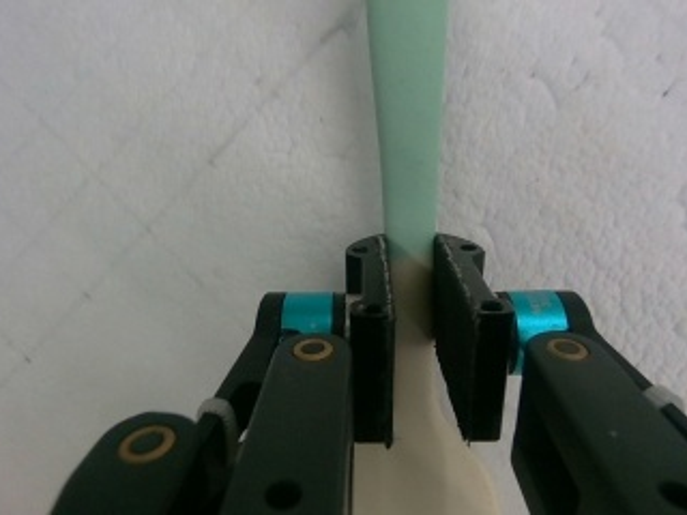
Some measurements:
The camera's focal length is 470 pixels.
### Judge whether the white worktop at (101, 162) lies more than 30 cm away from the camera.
Nope.

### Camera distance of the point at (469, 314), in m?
It's 0.075 m away.

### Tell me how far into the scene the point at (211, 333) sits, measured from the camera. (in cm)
Approximately 12.2 cm.

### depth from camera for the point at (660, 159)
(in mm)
It's 110 mm away.

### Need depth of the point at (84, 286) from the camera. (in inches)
Around 4.9 in.

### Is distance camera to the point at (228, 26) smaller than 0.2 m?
Yep.

